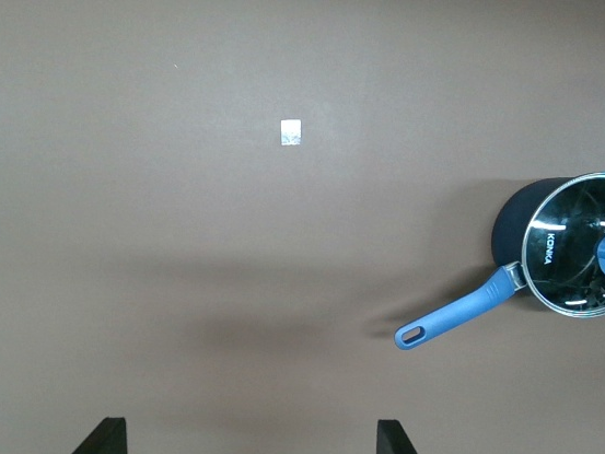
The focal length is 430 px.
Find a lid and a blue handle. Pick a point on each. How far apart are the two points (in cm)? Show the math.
Lid: at (584, 213), depth ≈ 48.0 cm
Blue handle: at (499, 289), depth ≈ 50.0 cm
Offset across the image ≈ 12.4 cm
Depth offset = 50.0 - 48.0 = 2.0 cm
Distance = sqrt(offset across the image^2 + depth offset^2) = sqrt(12.4^2 + 2.0^2) = 12.6 cm
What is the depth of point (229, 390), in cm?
60.1
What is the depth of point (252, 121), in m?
0.54
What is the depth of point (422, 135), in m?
0.54
